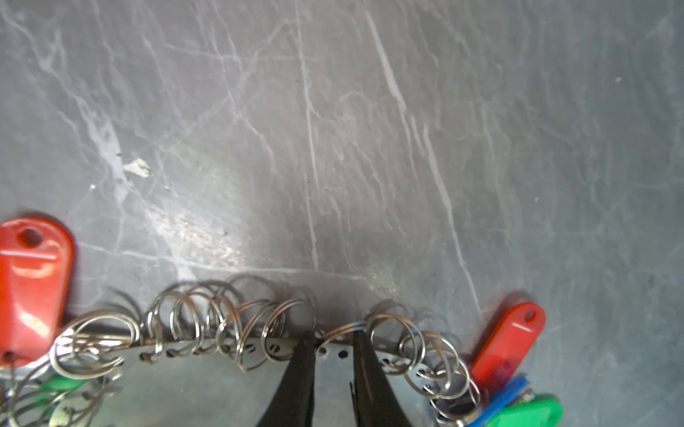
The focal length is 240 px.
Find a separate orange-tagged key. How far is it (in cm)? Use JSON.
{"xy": [507, 347], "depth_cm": 11.0}
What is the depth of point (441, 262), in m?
0.103
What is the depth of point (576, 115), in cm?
9.6
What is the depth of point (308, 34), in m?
0.079
